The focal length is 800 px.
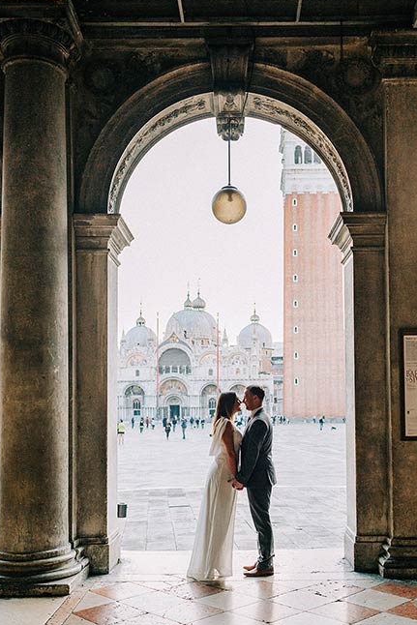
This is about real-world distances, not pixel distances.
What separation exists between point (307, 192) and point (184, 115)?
6424 centimetres

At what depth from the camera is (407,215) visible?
7.34m

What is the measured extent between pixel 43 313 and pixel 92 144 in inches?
73.5

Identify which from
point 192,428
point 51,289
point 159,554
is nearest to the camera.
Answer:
point 51,289

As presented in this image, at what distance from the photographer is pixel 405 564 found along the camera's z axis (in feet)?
22.8

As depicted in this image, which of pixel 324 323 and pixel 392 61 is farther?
pixel 324 323

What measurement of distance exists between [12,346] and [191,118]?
3423 mm

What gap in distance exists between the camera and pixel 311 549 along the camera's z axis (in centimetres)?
861

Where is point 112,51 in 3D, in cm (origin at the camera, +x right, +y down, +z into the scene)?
(-92, -251, 763)

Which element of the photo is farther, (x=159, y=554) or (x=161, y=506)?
(x=161, y=506)

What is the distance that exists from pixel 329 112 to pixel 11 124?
2989mm

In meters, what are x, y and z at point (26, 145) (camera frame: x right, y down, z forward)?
(-1.55, -1.43, 6.79)

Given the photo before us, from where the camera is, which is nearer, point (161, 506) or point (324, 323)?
point (161, 506)

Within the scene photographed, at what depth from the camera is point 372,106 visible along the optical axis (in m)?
7.61

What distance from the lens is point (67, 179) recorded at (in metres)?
7.35

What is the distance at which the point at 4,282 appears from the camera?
6.74 metres

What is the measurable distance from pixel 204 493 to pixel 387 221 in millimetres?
2997

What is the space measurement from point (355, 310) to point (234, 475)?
1.90m

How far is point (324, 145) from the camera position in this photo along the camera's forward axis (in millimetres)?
8070

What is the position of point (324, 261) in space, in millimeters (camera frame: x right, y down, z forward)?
(10378, -4541, 71184)

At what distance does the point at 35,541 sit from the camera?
6521 millimetres

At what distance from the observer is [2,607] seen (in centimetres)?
602

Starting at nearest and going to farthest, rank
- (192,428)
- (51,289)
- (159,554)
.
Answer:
1. (51,289)
2. (159,554)
3. (192,428)
